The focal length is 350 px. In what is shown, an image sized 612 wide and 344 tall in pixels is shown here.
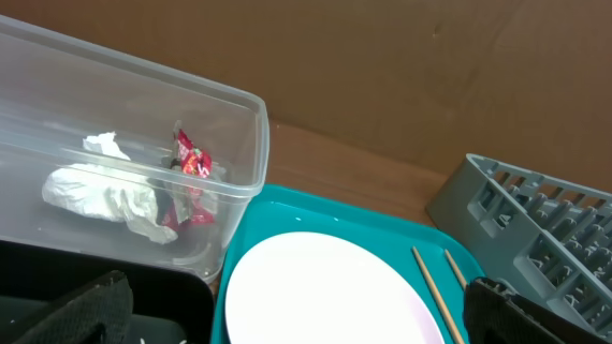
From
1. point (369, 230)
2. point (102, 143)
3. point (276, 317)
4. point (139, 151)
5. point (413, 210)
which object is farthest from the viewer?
point (413, 210)

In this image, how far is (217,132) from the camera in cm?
38.9

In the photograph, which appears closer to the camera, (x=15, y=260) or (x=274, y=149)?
(x=15, y=260)

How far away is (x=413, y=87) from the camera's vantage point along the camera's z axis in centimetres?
59.4

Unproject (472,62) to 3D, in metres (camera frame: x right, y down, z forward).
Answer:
(0.276, -0.181, 0.576)

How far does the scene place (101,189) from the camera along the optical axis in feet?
0.911

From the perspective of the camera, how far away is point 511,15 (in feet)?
1.767

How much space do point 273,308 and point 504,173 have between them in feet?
1.428

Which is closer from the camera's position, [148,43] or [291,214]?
[291,214]

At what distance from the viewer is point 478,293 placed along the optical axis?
9.1 cm

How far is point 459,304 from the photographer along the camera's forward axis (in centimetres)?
37.5

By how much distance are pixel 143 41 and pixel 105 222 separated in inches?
14.63

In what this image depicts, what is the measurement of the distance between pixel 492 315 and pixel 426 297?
30.9cm

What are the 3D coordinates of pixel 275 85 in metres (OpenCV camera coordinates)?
(-0.052, -0.146, 0.583)

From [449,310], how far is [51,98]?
1.547ft

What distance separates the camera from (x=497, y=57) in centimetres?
57.3

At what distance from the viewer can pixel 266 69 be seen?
568mm

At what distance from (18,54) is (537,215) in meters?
0.710

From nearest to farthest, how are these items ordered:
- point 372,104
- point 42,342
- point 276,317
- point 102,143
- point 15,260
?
point 42,342, point 15,260, point 276,317, point 102,143, point 372,104

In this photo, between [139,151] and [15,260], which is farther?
[139,151]

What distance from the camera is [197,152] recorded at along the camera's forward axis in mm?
380

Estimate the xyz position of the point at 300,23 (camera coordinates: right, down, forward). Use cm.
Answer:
(-0.9, -22.9, 53.2)

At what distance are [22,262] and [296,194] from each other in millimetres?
260
